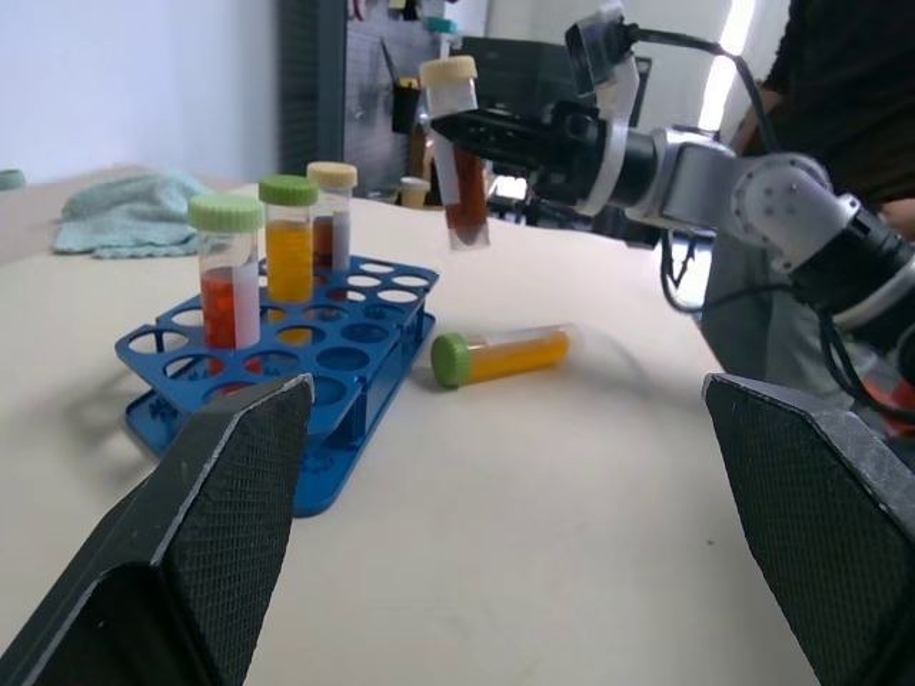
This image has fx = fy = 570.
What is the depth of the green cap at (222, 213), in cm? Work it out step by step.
True span: about 3.3 cm
Edge pixels: (189, 213), (263, 213)
Apparent span = 263 - 189 = 74 px
Distance = focal length * true span / apparent span = 570 * 3.3 / 74 = 25.4 cm
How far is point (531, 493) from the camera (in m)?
0.284
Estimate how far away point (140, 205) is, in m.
0.578
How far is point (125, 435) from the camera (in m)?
0.285
